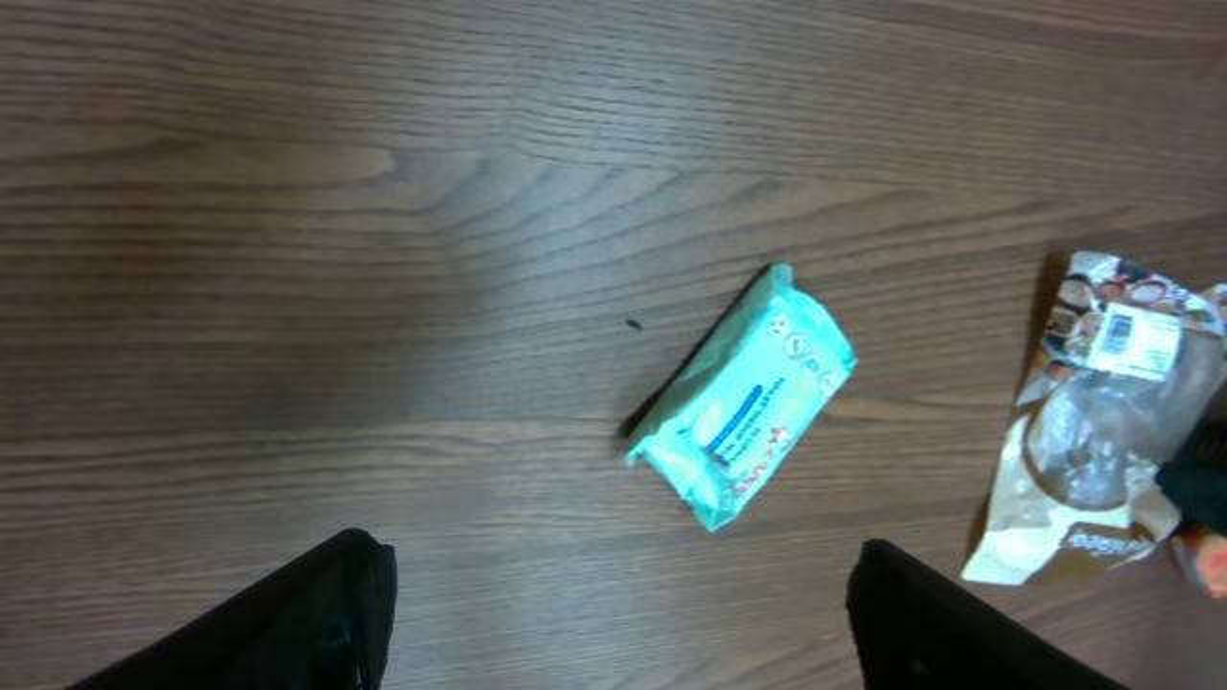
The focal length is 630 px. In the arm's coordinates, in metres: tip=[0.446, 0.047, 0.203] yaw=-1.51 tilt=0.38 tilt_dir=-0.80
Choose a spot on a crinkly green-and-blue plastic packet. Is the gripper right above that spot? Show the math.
Crinkly green-and-blue plastic packet: at (717, 432)
Where the gripper would land: (484, 325)
Error right in the image ~ 0.109 m
Error up in the image ~ -0.054 m
Image right, in the arm's axes = (cos(yaw), sin(yaw)) = (cos(-1.51), sin(-1.51)) = (0.061, -0.998)
Image up, in the arm's axes = (-sin(yaw), cos(yaw)) = (0.998, 0.061)
Move = error right * image right + error up * image up = 0.109 * (0.061, -0.998) + (-0.054) * (0.998, 0.061) = (-0.047, -0.112) m
New position = tip + move = (0.446, 0.047) + (-0.047, -0.112) = (0.399, -0.065) m
Length of the move = sqrt((-0.047)**2 + (-0.112)**2) = 0.121 m
Lined up (within 0.02 m)? 0.121 >= 0.02, so no
